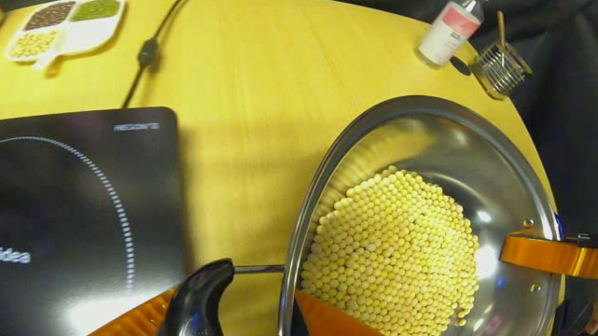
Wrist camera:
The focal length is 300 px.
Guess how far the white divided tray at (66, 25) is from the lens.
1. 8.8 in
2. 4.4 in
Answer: 1
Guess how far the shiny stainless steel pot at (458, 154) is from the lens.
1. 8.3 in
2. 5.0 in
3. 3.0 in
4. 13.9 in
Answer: 1
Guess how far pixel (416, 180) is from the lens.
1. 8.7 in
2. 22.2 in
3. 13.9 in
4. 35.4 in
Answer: 1
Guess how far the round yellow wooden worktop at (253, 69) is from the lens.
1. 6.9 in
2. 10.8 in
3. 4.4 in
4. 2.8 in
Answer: 2
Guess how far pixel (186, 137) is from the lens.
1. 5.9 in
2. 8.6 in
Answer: 2
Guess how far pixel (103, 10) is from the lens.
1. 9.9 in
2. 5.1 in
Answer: 1
